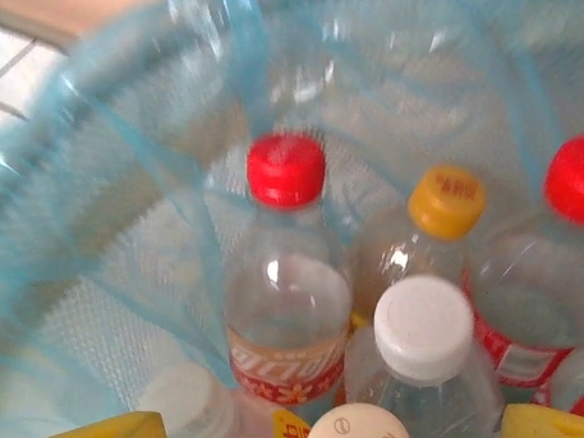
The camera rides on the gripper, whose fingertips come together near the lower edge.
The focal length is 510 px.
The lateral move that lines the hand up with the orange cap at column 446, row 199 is 5 centimeters to the right.
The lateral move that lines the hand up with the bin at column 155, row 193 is 6 centimeters to the left.
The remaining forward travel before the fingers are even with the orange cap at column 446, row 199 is 14 centimeters.
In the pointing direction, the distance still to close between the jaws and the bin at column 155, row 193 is 10 centimeters.
